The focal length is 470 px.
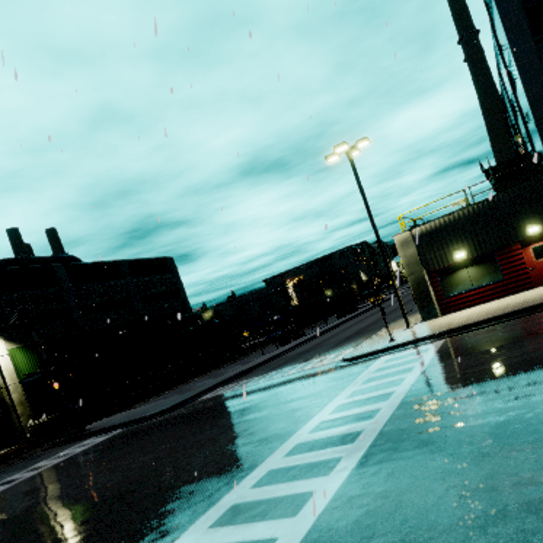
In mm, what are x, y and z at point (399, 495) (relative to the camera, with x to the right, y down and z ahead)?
(1908, 3347, 6447)

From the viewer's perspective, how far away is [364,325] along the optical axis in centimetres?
3929

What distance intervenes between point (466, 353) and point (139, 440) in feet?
48.4

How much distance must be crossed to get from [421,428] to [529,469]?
10.6 ft

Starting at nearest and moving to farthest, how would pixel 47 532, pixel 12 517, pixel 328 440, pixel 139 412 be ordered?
pixel 328 440 < pixel 47 532 < pixel 12 517 < pixel 139 412

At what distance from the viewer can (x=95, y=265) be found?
5240 centimetres

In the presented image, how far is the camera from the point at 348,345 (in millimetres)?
28294

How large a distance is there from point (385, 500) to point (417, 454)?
1485mm

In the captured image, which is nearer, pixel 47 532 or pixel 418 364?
pixel 47 532

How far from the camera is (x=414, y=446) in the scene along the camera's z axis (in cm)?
813

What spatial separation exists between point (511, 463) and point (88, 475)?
15620 mm

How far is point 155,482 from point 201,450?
6.70ft

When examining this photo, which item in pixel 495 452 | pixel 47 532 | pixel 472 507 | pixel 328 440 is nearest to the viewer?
pixel 472 507

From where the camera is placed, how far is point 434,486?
630cm

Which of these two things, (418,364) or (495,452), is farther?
(418,364)

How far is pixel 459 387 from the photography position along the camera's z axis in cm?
1071

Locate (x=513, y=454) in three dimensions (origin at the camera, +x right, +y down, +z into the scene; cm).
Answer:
(360, 274, 634)

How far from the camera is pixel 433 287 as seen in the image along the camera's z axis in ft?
78.7

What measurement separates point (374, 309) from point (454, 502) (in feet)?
177

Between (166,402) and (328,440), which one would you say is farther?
(166,402)

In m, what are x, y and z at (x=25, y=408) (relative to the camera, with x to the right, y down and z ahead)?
(-20.28, 11.72, 40.53)

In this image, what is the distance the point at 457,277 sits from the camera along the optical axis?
23.4 m

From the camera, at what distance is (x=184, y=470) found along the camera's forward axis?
1261 cm
